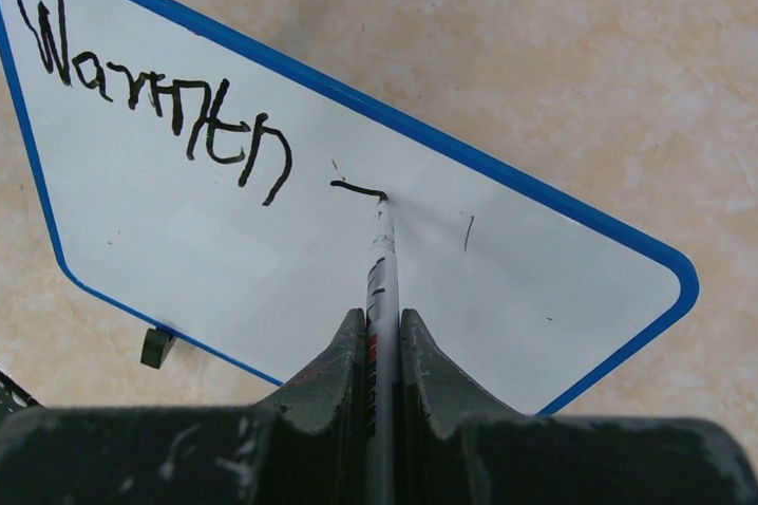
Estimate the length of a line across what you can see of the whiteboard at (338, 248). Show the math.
True size ≈ 30.4 cm
Edges: (10, 88), (601, 376)
Size in pixels = √((601 − 10)² + (376 − 88)²) = 657 px
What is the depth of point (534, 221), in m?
0.175
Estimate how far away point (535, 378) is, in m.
0.232
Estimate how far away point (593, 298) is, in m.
0.191
